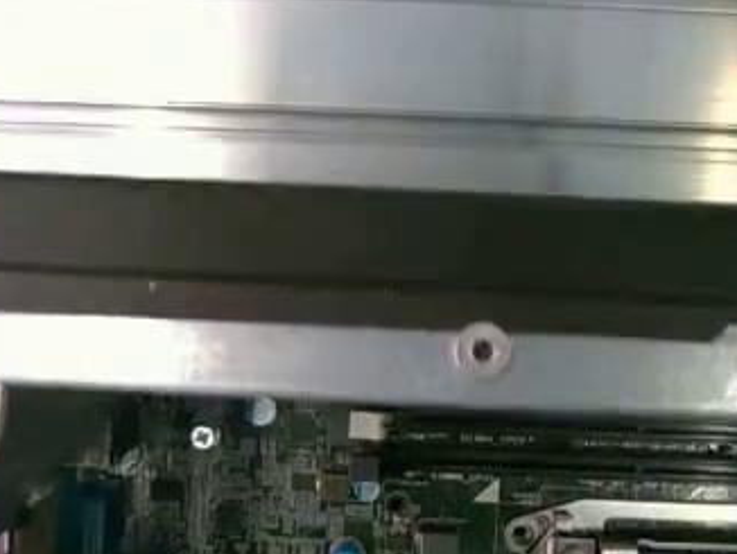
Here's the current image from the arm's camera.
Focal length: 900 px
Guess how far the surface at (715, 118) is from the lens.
25.8 cm.

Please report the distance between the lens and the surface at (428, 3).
25.6 cm.

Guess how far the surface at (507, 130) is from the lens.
25.9 cm.

